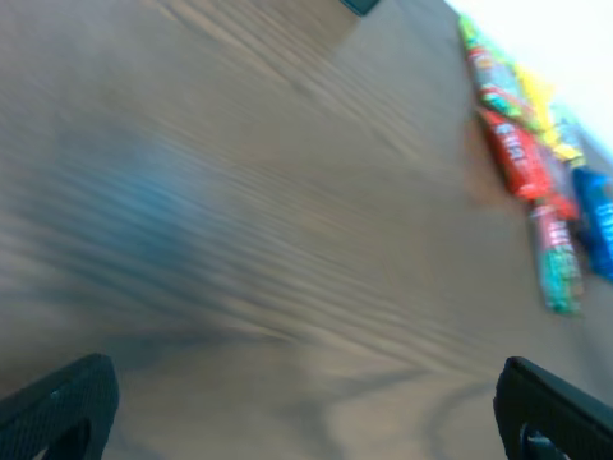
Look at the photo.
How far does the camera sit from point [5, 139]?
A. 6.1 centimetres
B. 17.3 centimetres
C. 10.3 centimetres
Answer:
B
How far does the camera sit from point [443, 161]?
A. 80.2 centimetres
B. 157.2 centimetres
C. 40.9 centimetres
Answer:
C
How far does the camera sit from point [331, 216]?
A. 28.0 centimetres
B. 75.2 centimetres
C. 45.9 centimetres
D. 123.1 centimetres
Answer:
A
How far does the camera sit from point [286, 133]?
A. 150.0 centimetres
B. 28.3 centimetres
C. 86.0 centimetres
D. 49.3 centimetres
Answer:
B
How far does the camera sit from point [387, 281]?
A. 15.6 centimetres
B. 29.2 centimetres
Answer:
B
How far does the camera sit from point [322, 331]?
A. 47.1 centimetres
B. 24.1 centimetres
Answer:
B
